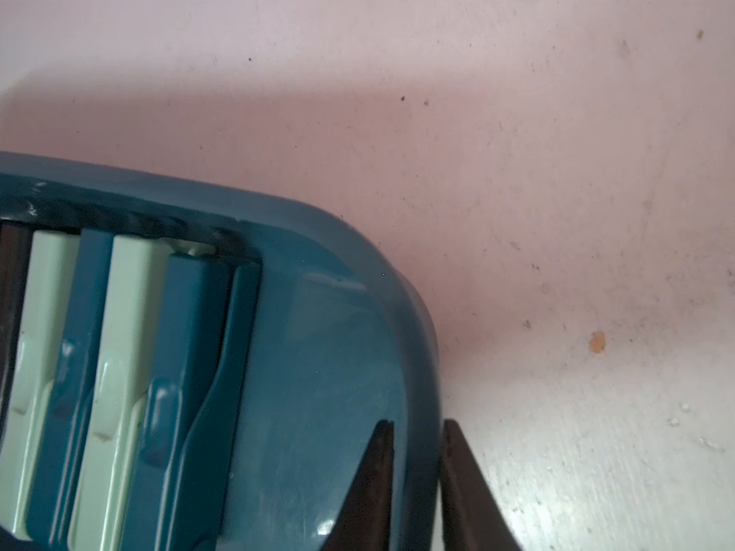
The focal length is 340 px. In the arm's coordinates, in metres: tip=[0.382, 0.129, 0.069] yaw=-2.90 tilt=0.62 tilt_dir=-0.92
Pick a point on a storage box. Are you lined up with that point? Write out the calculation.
Storage box: at (312, 389)
Spot straight below the gripper: (454, 383)
Gap right in the picture ≈ -0.065 m
Gap up in the picture ≈ -0.007 m
Picture right, in the arm's axes = (cos(yaw), sin(yaw)) = (cos(-2.90), sin(-2.90)) = (-0.971, -0.239)
Picture up, in the arm's axes = (-sin(yaw), cos(yaw)) = (0.239, -0.971)
Move = gap right × picture right + gap up × picture up = -0.065 × (-0.971, -0.239) + (-0.007) × (0.239, -0.971) = (0.061, 0.022) m
Goal = tip + move = (0.382, 0.129) + (0.061, 0.022) = (0.443, 0.151) m
Length of the move = √(0.061² + 0.022²) = 0.065 m
Lined up (within 0.02 m)? 0.065 ≥ 0.02, so no
